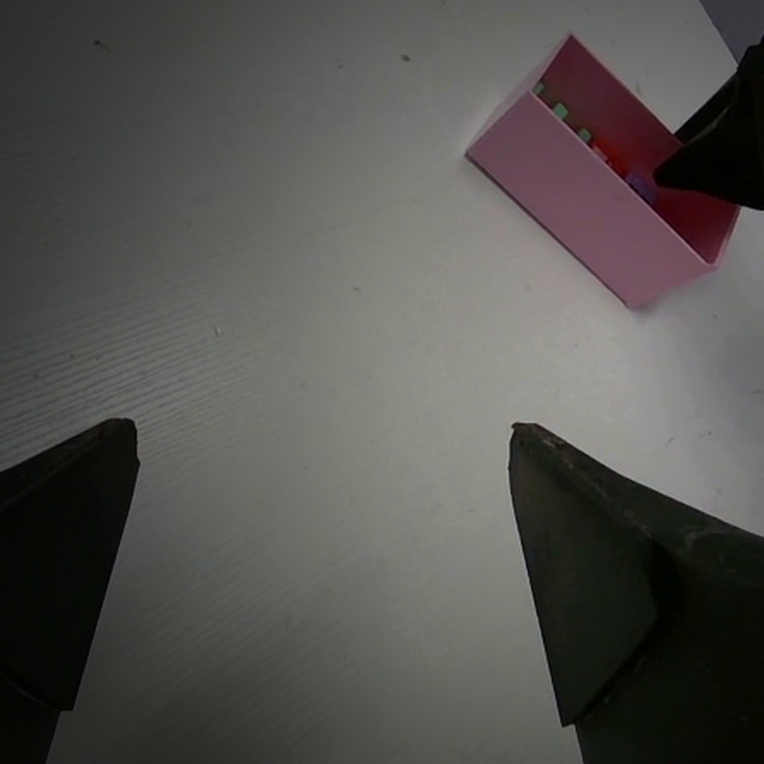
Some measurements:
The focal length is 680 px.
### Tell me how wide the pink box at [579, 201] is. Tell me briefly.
To fit around the pink box at [579, 201], the fingers should spread 4.0 inches.

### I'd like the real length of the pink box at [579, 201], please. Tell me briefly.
The longest side of the pink box at [579, 201] is approximately 6.6 inches.

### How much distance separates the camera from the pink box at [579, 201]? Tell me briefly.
Seen from the camera, the pink box at [579, 201] lies at a depth of 17.4 inches.

